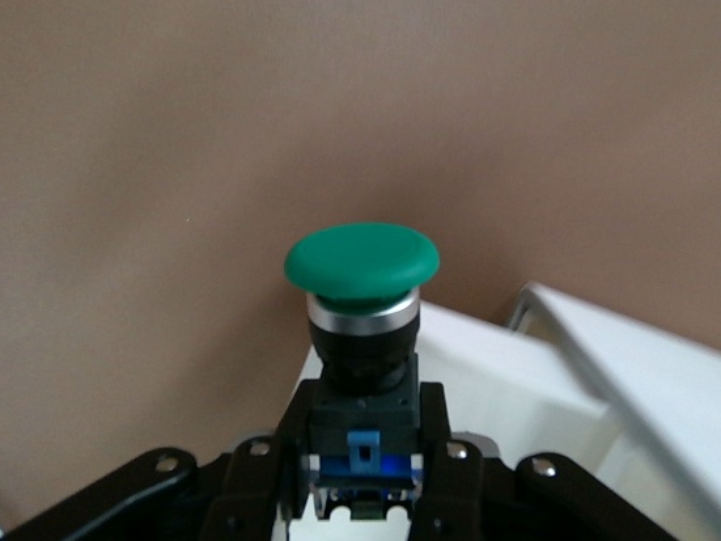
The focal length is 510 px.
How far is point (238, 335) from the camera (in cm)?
35.5
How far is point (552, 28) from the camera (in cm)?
31.5
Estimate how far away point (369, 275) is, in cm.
12.4
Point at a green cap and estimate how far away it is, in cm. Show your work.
Position in the image: (365, 262)
Endpoints: (285, 262), (439, 262)
Apparent span = 439 - 285 = 154 px
Actual span: about 4.0 cm
Depth = focal length * actual span / apparent span = 510 * 4.0 / 154 = 13.2 cm
